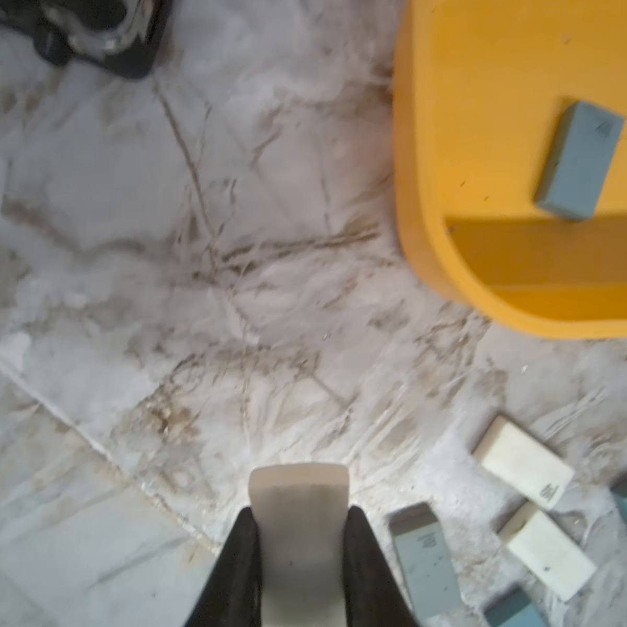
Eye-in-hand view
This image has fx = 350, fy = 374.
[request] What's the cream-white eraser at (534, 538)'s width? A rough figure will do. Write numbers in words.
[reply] Twenty-four millimetres.
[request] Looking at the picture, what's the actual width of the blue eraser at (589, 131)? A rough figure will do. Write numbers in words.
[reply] Twenty-seven millimetres.
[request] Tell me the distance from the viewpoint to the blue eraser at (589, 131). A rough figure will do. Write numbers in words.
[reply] One hundred fifty-seven millimetres.
